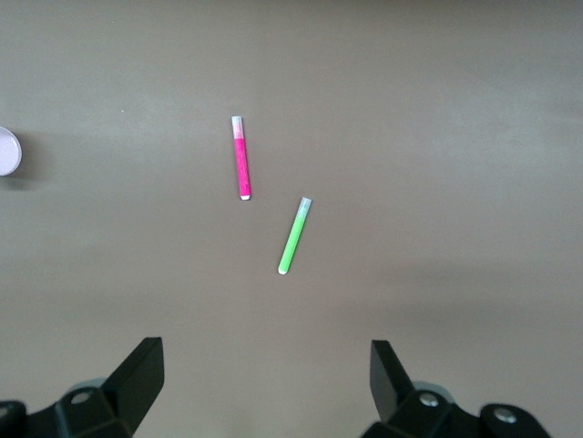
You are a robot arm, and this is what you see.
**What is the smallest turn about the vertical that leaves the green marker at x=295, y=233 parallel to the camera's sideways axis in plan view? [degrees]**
~71°.

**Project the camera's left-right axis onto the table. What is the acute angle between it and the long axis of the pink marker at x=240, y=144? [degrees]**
~84°.

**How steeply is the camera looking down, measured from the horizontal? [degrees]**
~83°.

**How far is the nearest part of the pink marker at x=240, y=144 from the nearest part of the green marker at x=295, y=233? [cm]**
~8.0 cm.

